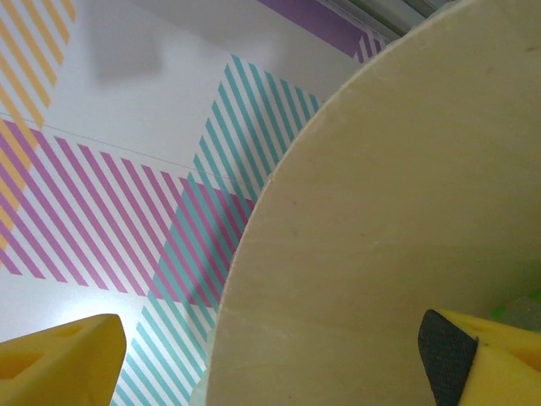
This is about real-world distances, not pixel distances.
**Question:** Between pixel (451,392) and pixel (385,359), how far is it?
**Answer:** about 0.154 m

**Question:** In three-dimensional space, how far apart are pixel (367,13) and pixel (295,177)?
**Answer:** about 0.147 m

**Question:** How far from the camera would you say pixel (49,220) is?
**Answer:** about 0.200 m

